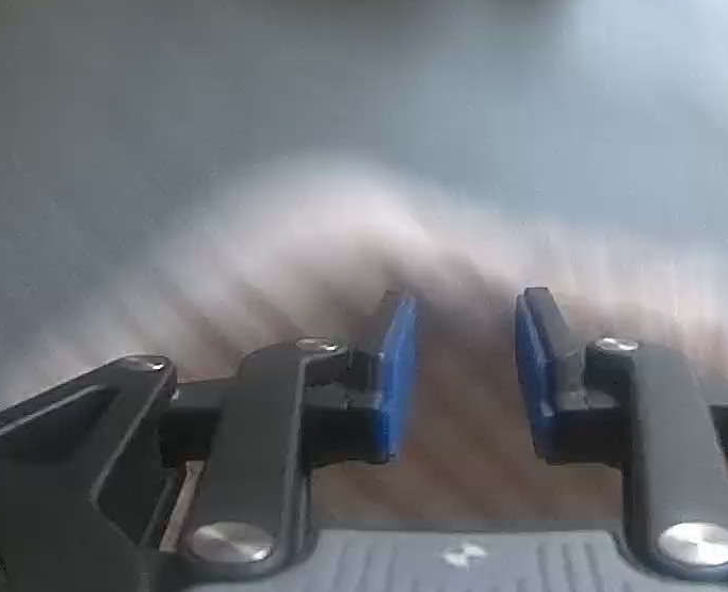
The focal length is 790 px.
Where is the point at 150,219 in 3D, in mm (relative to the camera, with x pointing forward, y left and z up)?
(357, 99, 33)

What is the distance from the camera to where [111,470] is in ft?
0.25

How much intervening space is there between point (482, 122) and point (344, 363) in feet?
1.14

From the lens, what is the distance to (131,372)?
9.7 centimetres

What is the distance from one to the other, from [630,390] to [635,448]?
0.045ft

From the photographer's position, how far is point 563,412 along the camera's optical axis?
9.7 cm

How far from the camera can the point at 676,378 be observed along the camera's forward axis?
0.09m

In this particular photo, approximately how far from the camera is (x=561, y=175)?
1.388 feet

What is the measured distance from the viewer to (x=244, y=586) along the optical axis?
6.3 cm

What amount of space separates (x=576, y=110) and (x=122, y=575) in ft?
1.45

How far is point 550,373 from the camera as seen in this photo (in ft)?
0.34

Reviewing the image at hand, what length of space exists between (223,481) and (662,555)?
0.04 metres

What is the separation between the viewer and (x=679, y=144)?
1.516ft

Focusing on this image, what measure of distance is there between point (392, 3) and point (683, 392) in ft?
1.41

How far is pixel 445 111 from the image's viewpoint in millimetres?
430

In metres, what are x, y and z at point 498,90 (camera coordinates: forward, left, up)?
(0.449, -0.078, 0.120)

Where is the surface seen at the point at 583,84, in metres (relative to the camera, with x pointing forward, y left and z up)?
(0.471, -0.137, 0.132)
